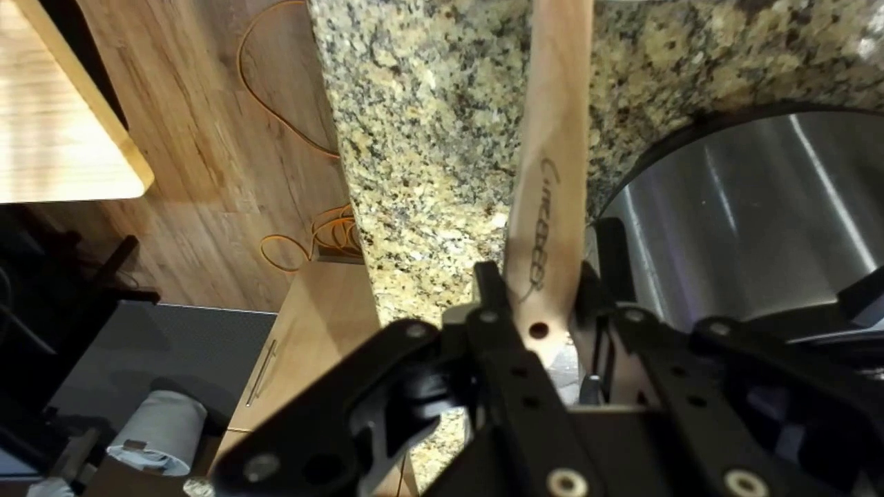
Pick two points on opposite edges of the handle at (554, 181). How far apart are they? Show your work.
True size ≈ 2.0 cm
Opposite edges: (518, 179), (585, 184)
Size in pixels = √((585 - 518)² + (184 - 179)²) = 67 px
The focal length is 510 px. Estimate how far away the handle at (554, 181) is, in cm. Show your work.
Distance from the camera = focal length × true size / size in pixels = 510 × 2.0 / 67 = 15.2 cm
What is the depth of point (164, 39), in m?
1.329
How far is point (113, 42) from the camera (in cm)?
136.2
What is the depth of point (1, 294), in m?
1.522
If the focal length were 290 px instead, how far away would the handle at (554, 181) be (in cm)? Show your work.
Distance from the camera = focal length × true size / size in pixels = 290 × 2.0 / 67 = 8.7 cm
